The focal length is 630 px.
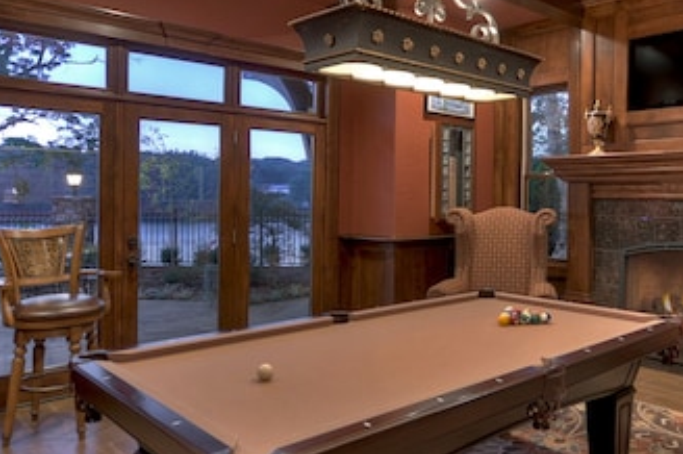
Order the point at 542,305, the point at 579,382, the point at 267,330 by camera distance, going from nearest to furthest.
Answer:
1. the point at 579,382
2. the point at 267,330
3. the point at 542,305

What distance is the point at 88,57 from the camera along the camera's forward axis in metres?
4.53

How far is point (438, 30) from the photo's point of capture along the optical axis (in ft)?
8.32

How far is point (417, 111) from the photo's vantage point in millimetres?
5600

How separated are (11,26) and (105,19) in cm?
55

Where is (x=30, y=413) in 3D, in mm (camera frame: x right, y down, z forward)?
(-1845, 1092, 4310)

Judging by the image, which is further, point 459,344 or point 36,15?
point 36,15

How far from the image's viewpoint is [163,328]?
16.6 feet

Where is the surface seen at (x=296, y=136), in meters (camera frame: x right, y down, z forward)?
(-0.37, -0.82, 5.63)

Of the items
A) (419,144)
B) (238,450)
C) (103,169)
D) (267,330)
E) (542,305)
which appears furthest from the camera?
(419,144)

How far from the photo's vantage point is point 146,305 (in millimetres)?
4958

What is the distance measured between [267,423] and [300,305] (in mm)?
3982

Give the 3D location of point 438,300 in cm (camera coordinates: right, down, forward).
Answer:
(57, 41, 362)

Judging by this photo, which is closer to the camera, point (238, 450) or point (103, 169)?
point (238, 450)

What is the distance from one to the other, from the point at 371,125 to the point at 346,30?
11.2ft

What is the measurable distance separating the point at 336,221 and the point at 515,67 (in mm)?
3192

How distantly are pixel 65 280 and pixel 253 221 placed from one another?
5.28 feet

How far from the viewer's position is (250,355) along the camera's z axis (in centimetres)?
261

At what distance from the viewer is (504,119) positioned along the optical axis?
6.03 meters

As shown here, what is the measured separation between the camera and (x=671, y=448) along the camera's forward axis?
10.8 ft

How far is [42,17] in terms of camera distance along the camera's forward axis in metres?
4.21

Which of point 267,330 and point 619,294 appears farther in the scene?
point 619,294

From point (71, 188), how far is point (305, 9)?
2.42 metres
